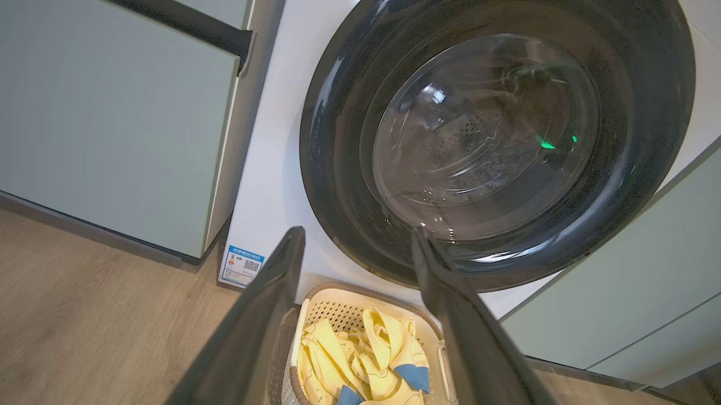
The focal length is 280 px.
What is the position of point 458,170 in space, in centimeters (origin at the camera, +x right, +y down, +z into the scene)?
(15.3, -3.9, 42.2)

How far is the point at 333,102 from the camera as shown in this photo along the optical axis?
323 mm

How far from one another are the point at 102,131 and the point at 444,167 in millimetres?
499

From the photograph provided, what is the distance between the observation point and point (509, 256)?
447mm

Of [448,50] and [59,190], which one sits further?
[59,190]

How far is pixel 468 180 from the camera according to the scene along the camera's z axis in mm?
431

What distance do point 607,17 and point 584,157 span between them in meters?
0.18

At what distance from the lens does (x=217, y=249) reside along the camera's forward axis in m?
0.65

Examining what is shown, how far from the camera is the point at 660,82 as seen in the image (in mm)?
299

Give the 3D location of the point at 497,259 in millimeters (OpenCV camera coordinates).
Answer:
(229, 104, 452)

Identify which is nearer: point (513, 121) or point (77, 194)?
point (513, 121)

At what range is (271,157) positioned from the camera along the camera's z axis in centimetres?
39.7

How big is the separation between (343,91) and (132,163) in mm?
346

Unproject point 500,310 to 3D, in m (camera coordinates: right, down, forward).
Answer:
(0.303, 0.244, 0.582)

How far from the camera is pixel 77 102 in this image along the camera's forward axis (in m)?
0.36

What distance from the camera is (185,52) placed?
31.9cm

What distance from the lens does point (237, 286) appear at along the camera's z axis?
58.2 cm

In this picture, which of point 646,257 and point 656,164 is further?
point 646,257

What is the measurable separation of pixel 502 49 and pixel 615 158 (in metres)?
0.21

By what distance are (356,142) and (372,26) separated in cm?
13.6

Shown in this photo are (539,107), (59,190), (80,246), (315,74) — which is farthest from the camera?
(80,246)

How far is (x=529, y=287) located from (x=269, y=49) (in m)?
0.61

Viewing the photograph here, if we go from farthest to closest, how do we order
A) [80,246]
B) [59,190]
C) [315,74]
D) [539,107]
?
[80,246], [59,190], [539,107], [315,74]
